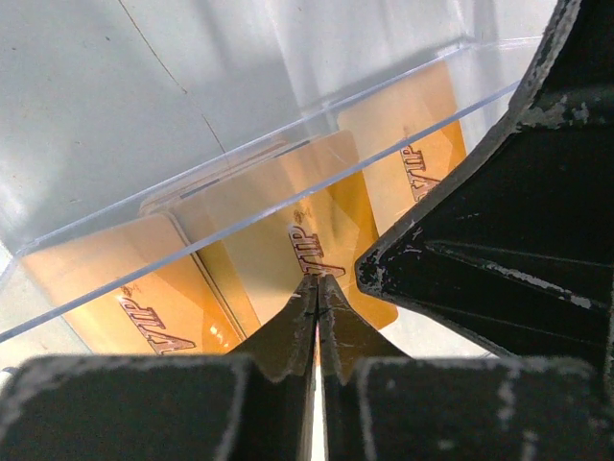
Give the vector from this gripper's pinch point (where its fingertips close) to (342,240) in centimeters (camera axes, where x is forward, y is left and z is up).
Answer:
(0.0, -0.9, 1.6)

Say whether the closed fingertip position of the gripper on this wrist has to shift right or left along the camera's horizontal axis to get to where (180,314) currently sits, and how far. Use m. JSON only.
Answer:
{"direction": "left", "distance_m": 0.047}

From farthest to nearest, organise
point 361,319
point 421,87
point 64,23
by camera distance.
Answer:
point 421,87
point 64,23
point 361,319

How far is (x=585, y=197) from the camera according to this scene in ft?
0.278

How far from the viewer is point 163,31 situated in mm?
130

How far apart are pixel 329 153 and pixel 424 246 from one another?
55 mm

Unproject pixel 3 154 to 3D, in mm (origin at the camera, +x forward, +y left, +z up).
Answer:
(126, 91, 23)

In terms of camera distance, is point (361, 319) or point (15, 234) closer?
point (361, 319)

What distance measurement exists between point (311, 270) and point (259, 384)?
0.360 ft

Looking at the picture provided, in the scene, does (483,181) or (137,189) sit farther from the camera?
(137,189)

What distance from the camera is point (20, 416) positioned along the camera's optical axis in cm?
3.2

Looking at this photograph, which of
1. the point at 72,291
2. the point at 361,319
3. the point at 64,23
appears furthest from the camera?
the point at 72,291

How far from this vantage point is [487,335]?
108 millimetres

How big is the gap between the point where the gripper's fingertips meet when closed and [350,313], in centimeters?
4.7

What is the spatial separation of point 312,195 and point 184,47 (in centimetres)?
6.3

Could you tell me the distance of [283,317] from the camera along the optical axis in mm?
100

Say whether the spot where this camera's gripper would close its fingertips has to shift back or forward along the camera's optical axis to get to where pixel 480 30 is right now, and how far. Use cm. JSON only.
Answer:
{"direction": "forward", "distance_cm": 2.2}

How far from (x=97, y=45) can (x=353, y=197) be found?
93 millimetres

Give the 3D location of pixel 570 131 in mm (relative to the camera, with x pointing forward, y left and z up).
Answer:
(81, -53, 20)

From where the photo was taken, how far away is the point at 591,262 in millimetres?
89

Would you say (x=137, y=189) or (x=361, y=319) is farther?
(x=137, y=189)

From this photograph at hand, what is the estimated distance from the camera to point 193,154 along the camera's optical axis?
147 mm

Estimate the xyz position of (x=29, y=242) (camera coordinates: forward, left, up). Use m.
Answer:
(0.137, 0.091, -0.004)

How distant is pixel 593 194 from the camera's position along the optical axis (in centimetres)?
8.4

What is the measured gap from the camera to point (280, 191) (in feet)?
0.460

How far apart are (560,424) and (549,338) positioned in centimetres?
8.3

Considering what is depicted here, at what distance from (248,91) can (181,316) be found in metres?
0.082
